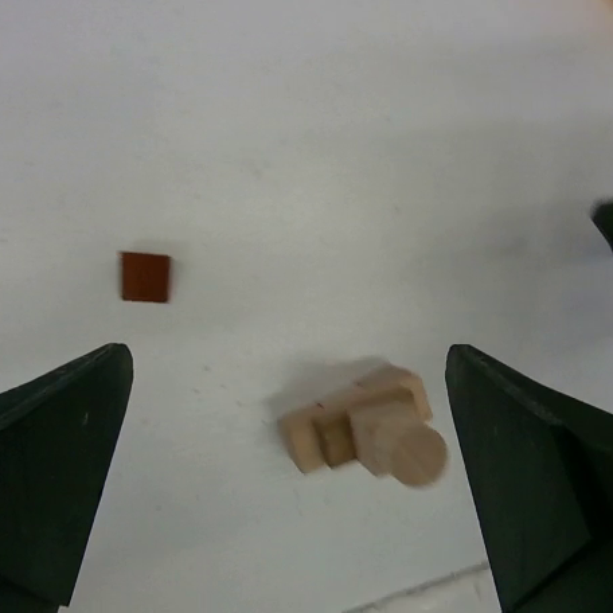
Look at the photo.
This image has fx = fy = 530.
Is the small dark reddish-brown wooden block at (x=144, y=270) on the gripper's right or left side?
From what I can see, left.
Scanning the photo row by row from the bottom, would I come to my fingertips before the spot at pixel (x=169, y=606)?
No.
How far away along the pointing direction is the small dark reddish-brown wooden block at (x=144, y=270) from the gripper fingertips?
About 0.143 metres along the axis.
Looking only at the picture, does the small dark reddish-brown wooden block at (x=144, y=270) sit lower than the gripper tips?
No.
